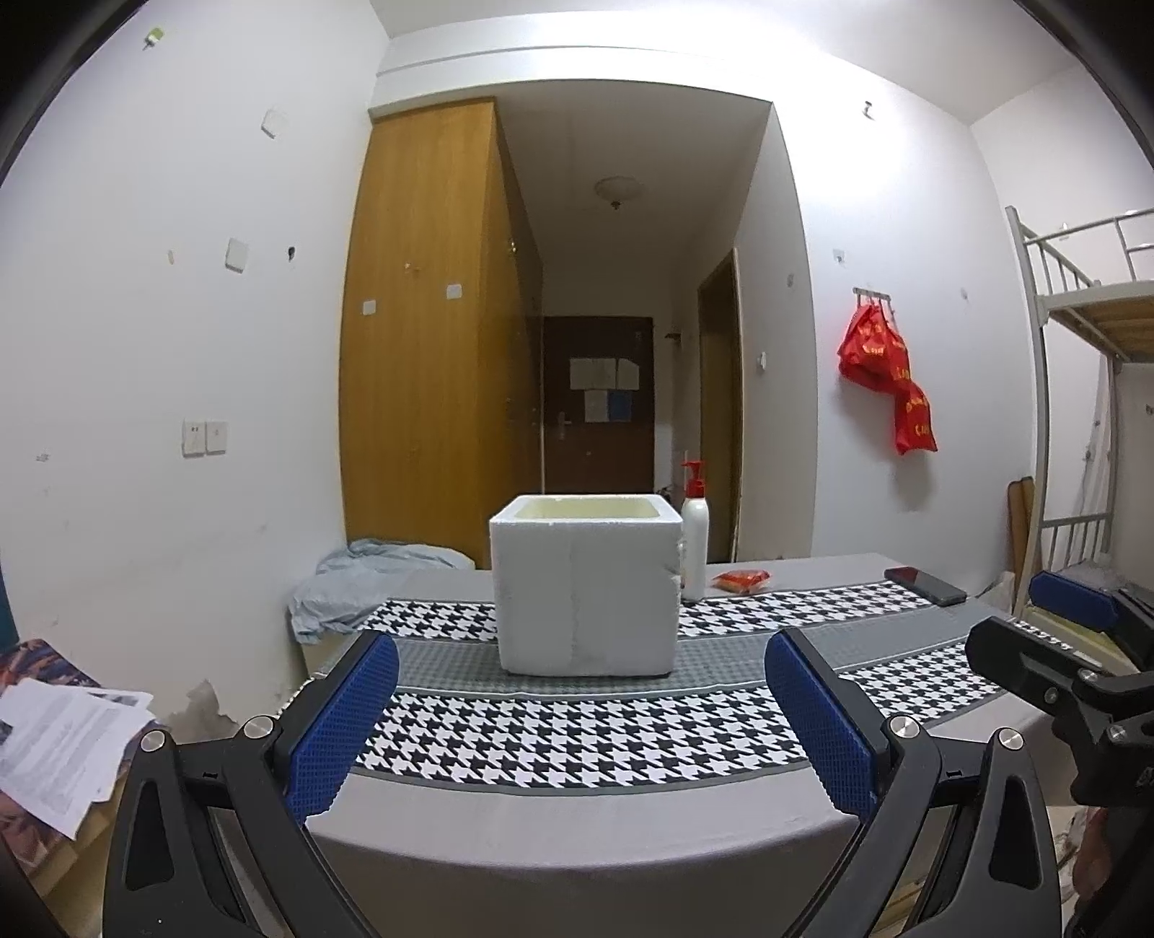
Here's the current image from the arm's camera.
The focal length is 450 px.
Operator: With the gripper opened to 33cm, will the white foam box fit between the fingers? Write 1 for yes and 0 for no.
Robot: 1
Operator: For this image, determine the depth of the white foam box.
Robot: 40.7cm
